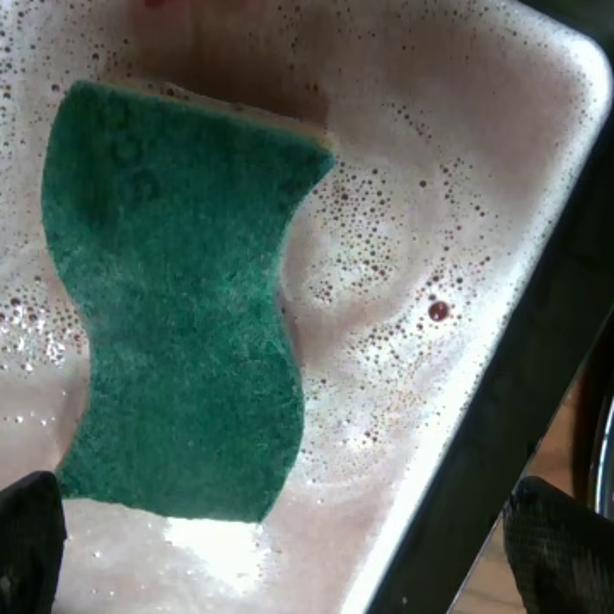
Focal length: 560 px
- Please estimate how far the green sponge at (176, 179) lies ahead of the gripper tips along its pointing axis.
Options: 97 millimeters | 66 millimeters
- 66 millimeters
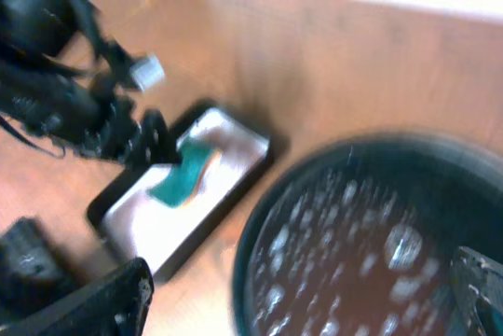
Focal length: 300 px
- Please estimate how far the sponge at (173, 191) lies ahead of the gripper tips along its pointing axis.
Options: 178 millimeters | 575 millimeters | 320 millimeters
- 320 millimeters
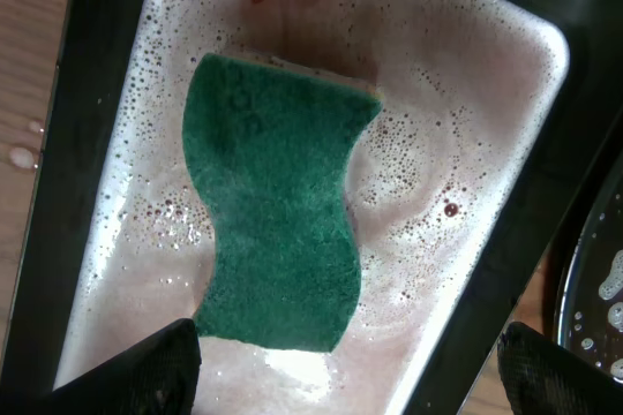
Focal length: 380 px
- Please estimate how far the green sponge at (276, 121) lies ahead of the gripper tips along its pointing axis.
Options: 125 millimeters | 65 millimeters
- 65 millimeters
